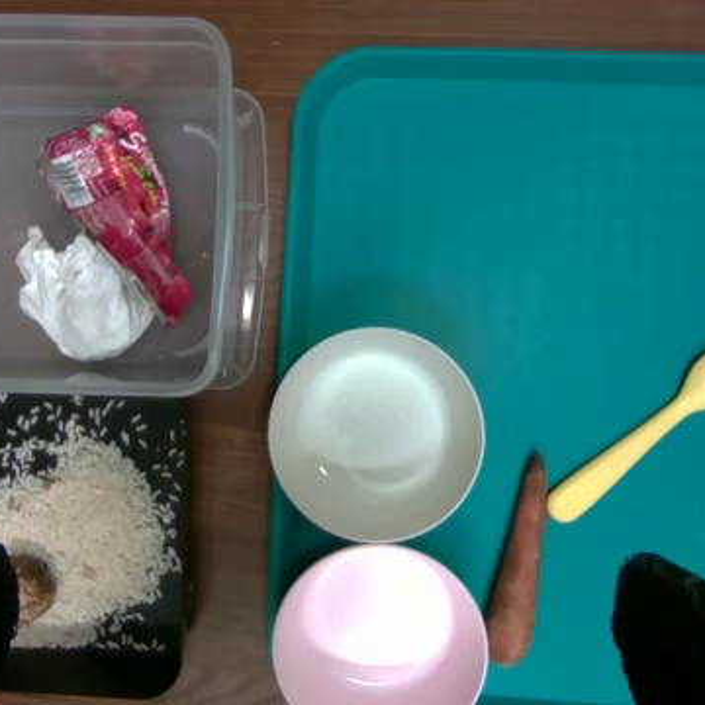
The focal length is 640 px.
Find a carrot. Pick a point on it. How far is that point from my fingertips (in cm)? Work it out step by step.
Where the fingertips would meet: pixel (311, 578), depth ≈ 9.5 cm
Carrot: pixel (514, 608), depth ≈ 37.3 cm
Ahead = object depth - fingertip depth = 37.3 - 9.5 = 27.8 cm
Right of the fingertips ≈ 11.7 cm
Down from the fingertips ≈ 11.6 cm
Straight-line distance = √(ahead² + right² + down²) = √(27.8² + 11.7² + 11.6²) = 32.3 cm
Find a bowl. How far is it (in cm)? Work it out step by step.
Pixel: (378, 422)
Edges: (269, 435), (484, 435)
Size in pixels = 484 - 269 = 215 px
True size ≈ 12.6 cm
Distance from the camera = focal length · true size / size in pixels = 640 · 12.6 / 215 = 37.5 cm
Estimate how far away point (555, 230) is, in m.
0.396
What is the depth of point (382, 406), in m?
0.398
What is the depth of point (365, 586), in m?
0.389
